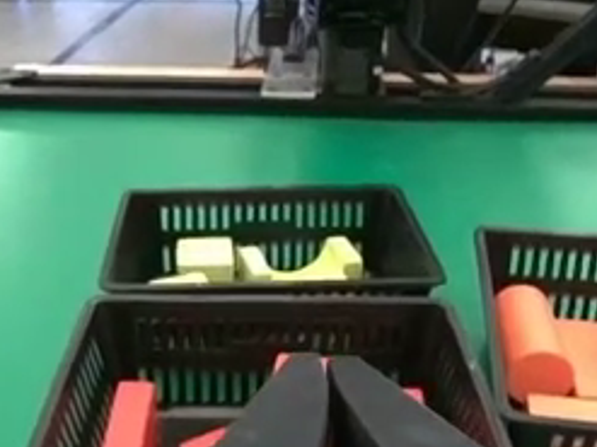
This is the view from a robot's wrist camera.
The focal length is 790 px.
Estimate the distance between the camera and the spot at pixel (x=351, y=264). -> 40.8 cm
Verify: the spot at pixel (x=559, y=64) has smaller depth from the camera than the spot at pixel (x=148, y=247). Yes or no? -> No
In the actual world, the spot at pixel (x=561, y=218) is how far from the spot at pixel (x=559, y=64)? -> 22.6 cm
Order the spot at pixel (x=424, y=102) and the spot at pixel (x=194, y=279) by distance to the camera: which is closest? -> The spot at pixel (x=194, y=279)
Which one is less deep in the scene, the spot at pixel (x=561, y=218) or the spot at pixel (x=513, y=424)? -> The spot at pixel (x=513, y=424)
